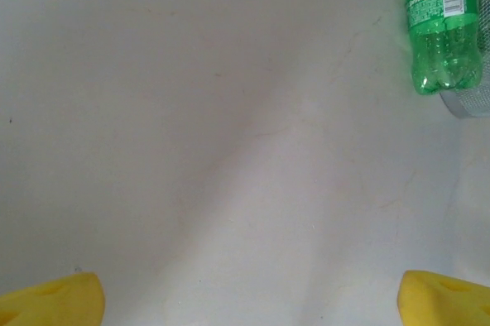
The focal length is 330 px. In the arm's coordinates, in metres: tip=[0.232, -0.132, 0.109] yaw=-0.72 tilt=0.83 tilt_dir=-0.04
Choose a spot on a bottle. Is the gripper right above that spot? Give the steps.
Bottle: pixel (441, 2)
Spot straight below the gripper: (131, 242)
Offset right in the image: about 0.272 m
Offset up in the image: about 0.193 m
Image right, in the arm's axes = (cos(yaw), sin(yaw)) = (cos(-0.72), sin(-0.72)) = (0.752, -0.659)
Image up, in the arm's axes = (-sin(yaw), cos(yaw)) = (0.659, 0.752)
Move = offset right * image right + offset up * image up = 0.272 * (0.752, -0.659) + 0.193 * (0.659, 0.752) = (0.332, -0.034) m
Goal = tip + move = (0.232, -0.132) + (0.332, -0.034) = (0.564, -0.166) m
Length of the move = sqrt(0.332^2 + (-0.034)^2) = 0.334 m
Lined up (within 0.02 m)? 0.334 >= 0.02, so no
